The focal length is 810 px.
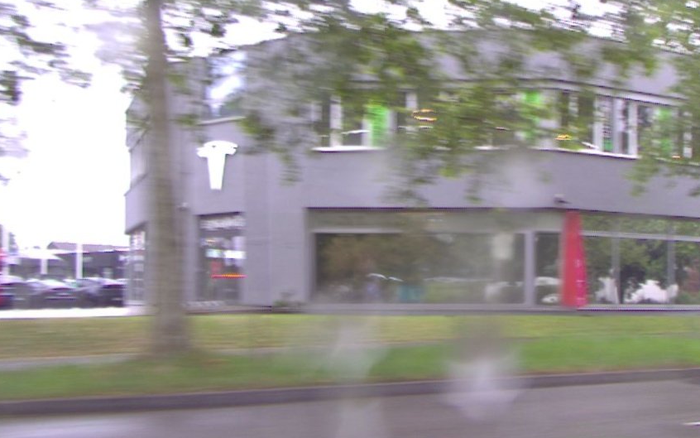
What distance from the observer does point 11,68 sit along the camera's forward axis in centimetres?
1559

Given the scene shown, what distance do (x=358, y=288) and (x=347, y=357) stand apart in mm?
13914

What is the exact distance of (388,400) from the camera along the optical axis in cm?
1009

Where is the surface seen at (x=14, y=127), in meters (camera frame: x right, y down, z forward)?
(-5.77, -1.49, 14.94)

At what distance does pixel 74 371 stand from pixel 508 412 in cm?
520

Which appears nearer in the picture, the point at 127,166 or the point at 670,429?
the point at 670,429

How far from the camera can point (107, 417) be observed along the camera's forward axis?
352 inches

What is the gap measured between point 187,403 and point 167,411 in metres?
0.33

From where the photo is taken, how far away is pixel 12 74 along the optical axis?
15.7 m

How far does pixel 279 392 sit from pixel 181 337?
82.5 inches

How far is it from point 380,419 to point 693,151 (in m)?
13.8

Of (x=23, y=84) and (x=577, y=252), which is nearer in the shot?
(x=23, y=84)

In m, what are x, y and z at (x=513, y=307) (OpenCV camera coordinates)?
(5.03, 2.60, 24.53)

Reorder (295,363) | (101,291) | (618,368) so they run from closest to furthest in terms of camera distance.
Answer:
(295,363) → (618,368) → (101,291)

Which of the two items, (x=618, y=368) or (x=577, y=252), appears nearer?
(x=618, y=368)

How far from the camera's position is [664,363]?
12.6 metres

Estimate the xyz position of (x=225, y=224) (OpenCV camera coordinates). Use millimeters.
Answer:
(-4095, 237, 27890)

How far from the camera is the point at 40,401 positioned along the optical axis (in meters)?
8.97

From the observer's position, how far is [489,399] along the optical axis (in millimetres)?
9882

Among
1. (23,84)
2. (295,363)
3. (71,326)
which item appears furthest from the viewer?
(71,326)

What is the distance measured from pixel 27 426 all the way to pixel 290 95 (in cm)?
900

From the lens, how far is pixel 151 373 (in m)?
10.1

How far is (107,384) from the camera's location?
374 inches
